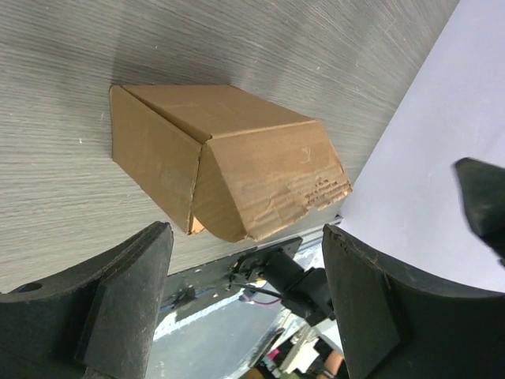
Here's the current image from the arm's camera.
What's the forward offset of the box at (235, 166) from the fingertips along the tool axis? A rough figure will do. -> 0.03 m
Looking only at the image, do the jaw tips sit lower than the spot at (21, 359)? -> no
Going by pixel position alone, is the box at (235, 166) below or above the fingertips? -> above
